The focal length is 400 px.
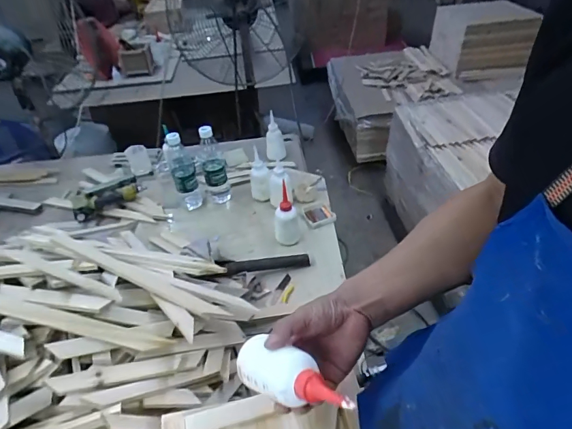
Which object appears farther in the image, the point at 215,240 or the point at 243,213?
the point at 243,213

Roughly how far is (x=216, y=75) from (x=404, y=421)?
1547mm

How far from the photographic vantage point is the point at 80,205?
3.685 feet

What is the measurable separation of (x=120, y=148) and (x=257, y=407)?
2495 mm

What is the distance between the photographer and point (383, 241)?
2054 mm

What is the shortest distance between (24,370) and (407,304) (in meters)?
0.567

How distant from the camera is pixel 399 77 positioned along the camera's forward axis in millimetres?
2231

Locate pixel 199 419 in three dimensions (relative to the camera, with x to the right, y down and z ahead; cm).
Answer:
(-11.1, 26.4, 50.8)

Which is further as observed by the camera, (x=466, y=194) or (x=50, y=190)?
(x=50, y=190)

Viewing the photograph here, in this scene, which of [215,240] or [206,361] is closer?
[206,361]

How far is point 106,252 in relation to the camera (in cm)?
75.7

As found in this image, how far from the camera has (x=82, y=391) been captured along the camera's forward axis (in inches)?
22.39

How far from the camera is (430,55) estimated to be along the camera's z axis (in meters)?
2.333

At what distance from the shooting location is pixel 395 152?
1.819 meters

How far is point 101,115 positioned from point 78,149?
400 millimetres

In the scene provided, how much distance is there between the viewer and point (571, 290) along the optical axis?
0.219 meters

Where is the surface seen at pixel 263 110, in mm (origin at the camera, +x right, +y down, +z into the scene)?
(-138, -647, 2463)

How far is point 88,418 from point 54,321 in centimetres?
16.5

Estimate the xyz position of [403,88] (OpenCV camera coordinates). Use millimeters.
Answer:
(638, -686, 2148)

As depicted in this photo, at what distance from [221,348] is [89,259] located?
0.295 m

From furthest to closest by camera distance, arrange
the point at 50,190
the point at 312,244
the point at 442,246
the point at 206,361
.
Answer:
the point at 50,190, the point at 312,244, the point at 206,361, the point at 442,246

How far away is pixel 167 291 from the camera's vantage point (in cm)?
68.7

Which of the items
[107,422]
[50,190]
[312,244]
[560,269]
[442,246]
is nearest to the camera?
[560,269]
